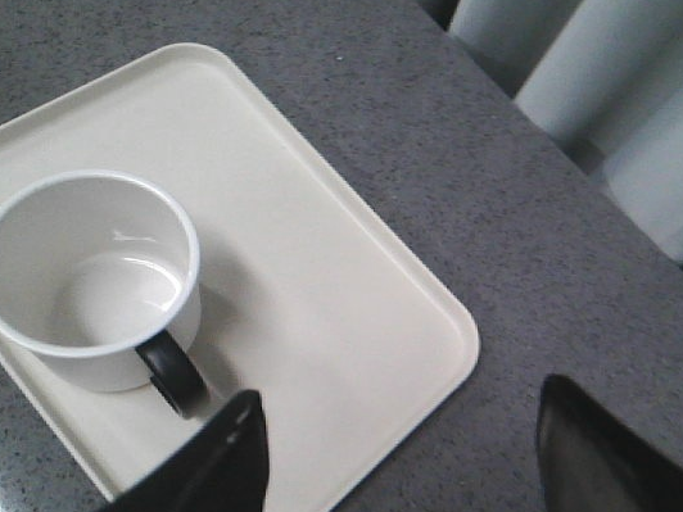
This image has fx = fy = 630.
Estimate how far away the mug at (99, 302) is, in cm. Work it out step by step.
Physical size ≈ 11.2 cm
Opposite edges: (99, 170), (99, 390)
Size in the image = 390 - 170 = 220 px
Distance from the camera = focal length · physical size / size in the image = 630 · 11.2 / 220 = 32.1 cm
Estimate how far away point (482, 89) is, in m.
0.502
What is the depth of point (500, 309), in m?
0.421
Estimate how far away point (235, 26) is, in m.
0.470
